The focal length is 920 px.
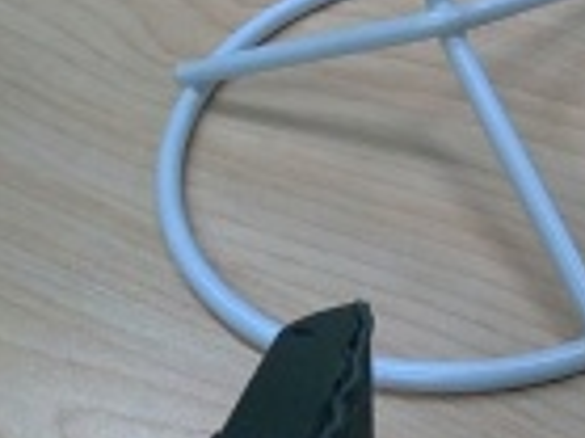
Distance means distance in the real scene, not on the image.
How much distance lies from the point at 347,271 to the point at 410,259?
1.3 centimetres

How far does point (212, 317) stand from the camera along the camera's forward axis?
188 millimetres

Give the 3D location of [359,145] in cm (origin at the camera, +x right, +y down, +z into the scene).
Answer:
(1.6, -1.6, 21.2)

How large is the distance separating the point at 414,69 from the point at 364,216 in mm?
48

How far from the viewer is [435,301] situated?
7.02 inches

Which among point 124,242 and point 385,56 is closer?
point 124,242

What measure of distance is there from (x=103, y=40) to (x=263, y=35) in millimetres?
44

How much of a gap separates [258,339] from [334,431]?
0.100m

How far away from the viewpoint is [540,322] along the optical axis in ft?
0.554

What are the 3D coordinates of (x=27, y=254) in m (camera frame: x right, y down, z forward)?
(-0.055, 0.008, 0.211)

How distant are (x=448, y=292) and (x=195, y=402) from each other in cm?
5.2

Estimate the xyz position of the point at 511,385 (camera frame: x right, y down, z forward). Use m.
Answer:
(0.039, 0.030, 0.159)

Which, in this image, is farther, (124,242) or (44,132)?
(44,132)

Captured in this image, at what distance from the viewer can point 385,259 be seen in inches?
7.42

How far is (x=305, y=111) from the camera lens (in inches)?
8.82

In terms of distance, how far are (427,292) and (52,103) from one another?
0.375ft

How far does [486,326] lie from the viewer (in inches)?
6.75

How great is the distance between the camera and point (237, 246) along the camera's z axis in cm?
20.0

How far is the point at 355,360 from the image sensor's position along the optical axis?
9.0 cm

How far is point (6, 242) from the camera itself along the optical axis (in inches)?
8.45
